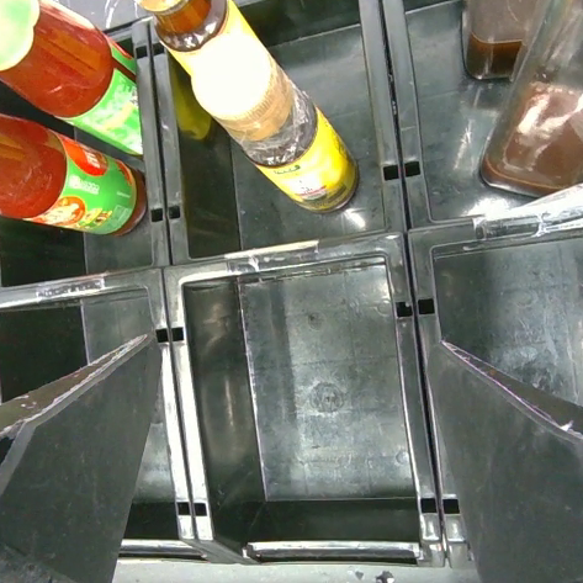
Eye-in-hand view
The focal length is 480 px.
sideways offset the red sauces at pixel (x=80, y=189) vs gripper
Answer: 0.119 m left.
Please estimate how far the red sauces at pixel (x=80, y=189) lies ahead of the gripper tips along its pointing axis.
Answer: 0.139 m.
